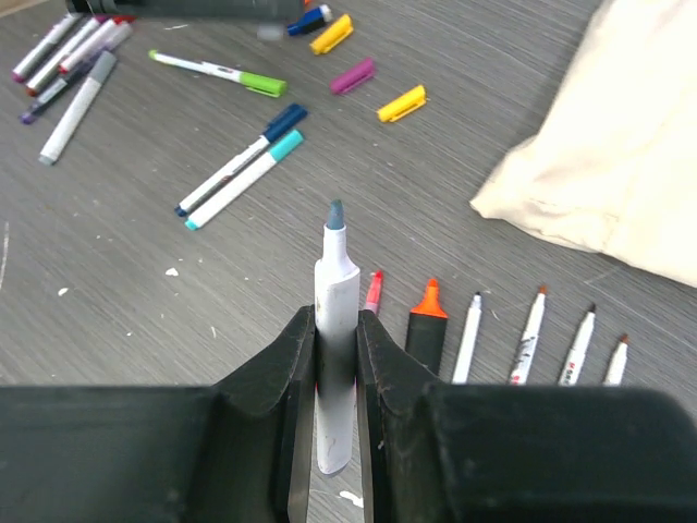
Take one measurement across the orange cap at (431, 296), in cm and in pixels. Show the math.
True size ≈ 2.8 cm
Endpoints: (428, 315), (434, 279)
Apparent size = √((434 − 428)² + (315 − 279)²) = 36 px
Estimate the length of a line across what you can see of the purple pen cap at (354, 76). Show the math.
True size ≈ 4.1 cm
Endpoints: (332, 91), (374, 64)
Apparent size = √((374 − 332)² + (91 − 64)²) = 50 px
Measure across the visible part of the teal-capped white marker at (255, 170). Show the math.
True size ≈ 12.2 cm
Endpoints: (188, 227), (300, 134)
Apparent size = √((300 − 188)² + (227 − 134)²) = 146 px
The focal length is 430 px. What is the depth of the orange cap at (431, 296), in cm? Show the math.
Depth = focal length × true size / apparent size = 430 × 2.8 / 36 = 33.4 cm
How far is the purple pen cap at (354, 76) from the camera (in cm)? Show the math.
Depth = focal length × true size / apparent size = 430 × 4.1 / 50 = 35.3 cm
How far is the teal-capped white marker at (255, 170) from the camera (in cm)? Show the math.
Depth = focal length × true size / apparent size = 430 × 12.2 / 146 = 35.9 cm
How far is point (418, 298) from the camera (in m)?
0.325
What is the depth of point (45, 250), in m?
0.389
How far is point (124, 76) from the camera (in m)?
0.409
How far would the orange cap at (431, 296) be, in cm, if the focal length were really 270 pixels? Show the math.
Depth = focal length × true size / apparent size = 270 × 2.8 / 36 = 21.0 cm
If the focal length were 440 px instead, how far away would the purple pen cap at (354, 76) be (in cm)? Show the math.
Depth = focal length × true size / apparent size = 440 × 4.1 / 50 = 36.1 cm
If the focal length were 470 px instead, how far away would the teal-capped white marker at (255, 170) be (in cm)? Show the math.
Depth = focal length × true size / apparent size = 470 × 12.2 / 146 = 39.3 cm
